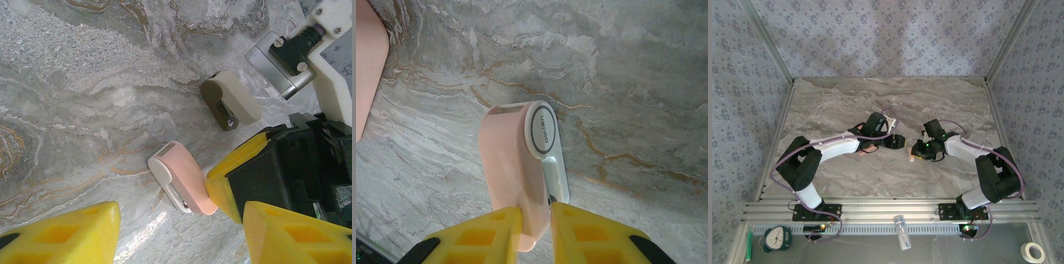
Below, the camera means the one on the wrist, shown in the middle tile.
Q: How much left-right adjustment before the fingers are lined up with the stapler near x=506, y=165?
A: Roughly 1.2 cm left.
